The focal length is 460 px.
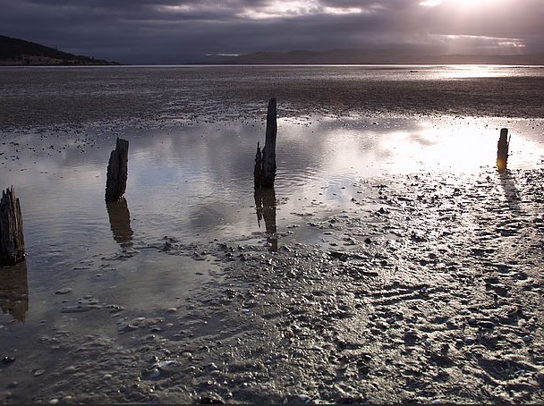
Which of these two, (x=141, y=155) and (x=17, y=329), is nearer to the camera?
(x=17, y=329)

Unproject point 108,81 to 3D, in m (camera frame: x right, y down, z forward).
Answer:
(-23.80, -17.76, 67.78)

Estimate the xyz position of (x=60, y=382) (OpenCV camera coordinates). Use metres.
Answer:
(-2.35, 1.98, 5.41)

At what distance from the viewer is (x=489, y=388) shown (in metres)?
5.06

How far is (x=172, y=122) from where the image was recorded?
88.0 ft

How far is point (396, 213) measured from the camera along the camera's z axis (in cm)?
1082

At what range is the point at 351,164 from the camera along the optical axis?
1604 cm

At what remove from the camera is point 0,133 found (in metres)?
23.2

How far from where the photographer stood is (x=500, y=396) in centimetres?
497

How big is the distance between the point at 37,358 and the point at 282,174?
1014 cm

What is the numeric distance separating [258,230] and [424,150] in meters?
10.8

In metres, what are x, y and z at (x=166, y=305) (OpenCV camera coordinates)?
(-1.55, 1.50, 7.05)

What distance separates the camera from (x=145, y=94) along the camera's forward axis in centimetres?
4667

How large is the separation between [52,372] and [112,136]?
1843 centimetres

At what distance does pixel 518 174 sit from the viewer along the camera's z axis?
14.5m

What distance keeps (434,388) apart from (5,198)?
24.8 feet

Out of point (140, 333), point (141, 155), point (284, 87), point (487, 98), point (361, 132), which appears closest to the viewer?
point (140, 333)

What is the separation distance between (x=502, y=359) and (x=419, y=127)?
69.1 ft

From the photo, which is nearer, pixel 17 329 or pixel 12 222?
pixel 17 329

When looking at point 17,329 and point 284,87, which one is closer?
point 17,329

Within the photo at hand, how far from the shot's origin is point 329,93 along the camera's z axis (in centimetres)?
4707

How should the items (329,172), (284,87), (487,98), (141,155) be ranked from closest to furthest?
(329,172)
(141,155)
(487,98)
(284,87)

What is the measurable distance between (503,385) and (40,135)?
2294 centimetres
